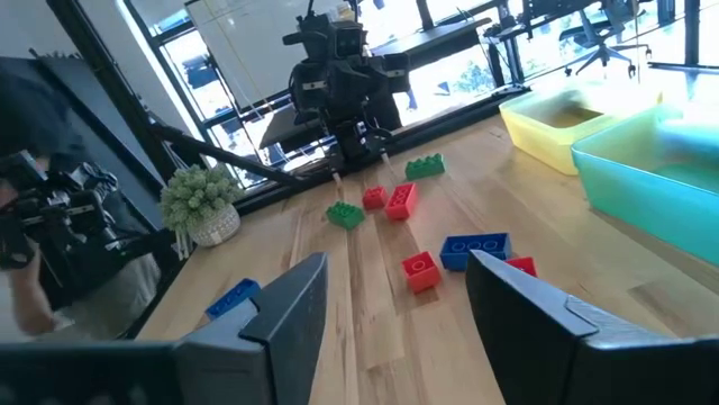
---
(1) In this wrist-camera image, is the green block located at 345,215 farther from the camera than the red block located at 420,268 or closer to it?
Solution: farther
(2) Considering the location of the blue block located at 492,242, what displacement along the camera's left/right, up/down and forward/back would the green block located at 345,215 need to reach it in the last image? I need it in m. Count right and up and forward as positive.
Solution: (0.156, -0.021, -0.186)
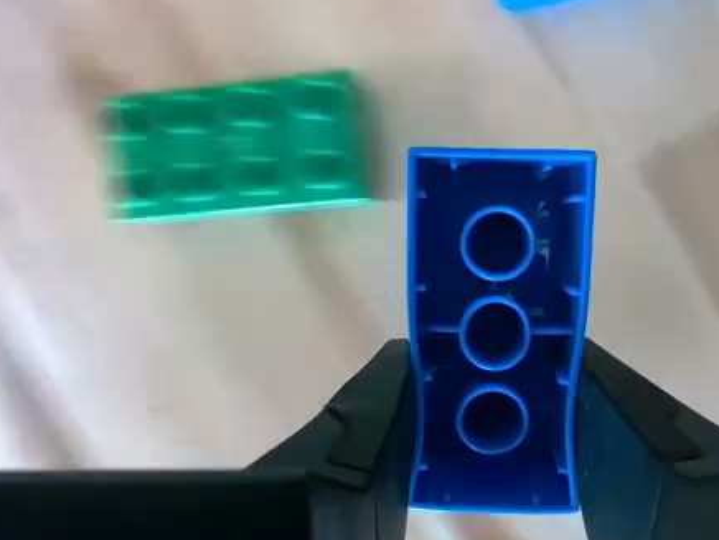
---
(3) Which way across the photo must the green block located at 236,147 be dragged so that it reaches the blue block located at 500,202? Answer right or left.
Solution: right
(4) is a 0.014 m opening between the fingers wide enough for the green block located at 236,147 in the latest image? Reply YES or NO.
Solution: NO
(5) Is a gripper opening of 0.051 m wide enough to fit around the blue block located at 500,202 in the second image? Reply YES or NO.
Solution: YES
